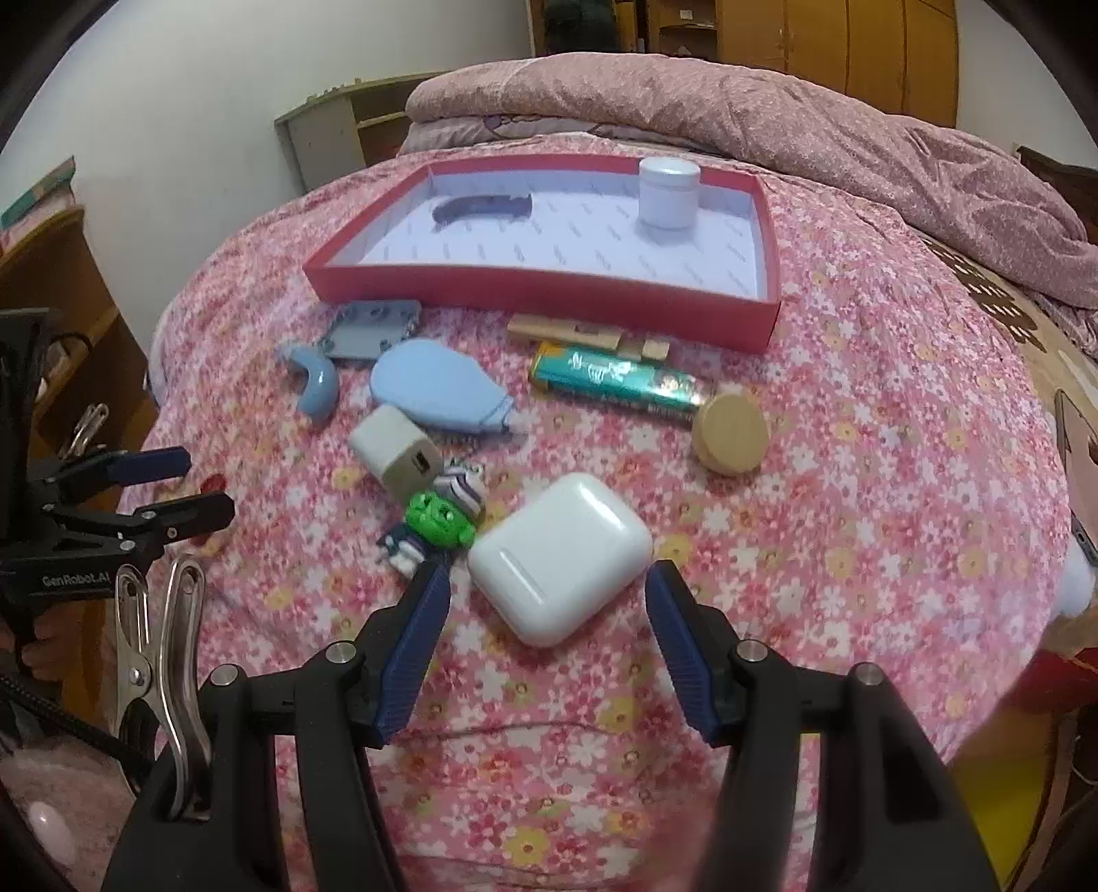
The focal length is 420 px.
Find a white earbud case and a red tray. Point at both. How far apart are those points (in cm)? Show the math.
White earbud case: pixel (559, 558), depth ≈ 12.8 cm
Red tray: pixel (549, 285), depth ≈ 18.6 cm
Offset across the image ≈ 11.2 cm
Depth offset = 18.6 - 12.8 = 5.8 cm
Straight-line distance = √(offset across the image² + depth offset²) = √(11.2² + 5.8²) = 12.6 cm
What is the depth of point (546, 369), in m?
0.178
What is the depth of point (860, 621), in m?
0.114
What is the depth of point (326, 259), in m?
0.240
